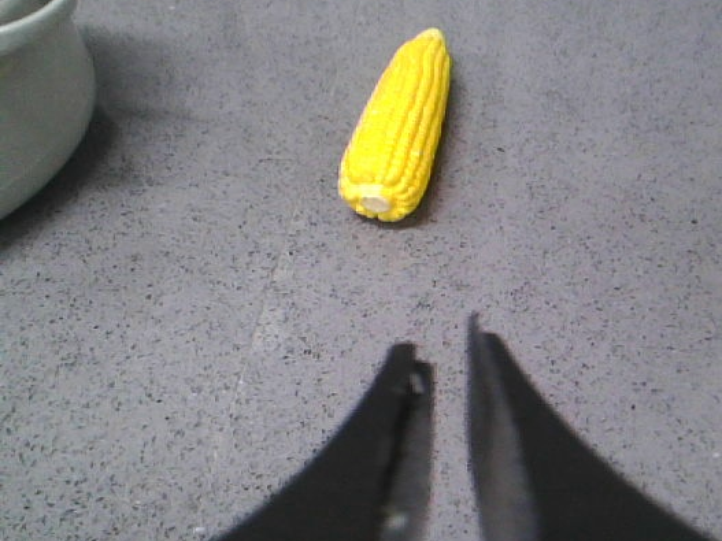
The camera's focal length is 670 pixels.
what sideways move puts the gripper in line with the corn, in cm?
Left 3.1 centimetres
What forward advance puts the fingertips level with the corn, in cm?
25.3 centimetres
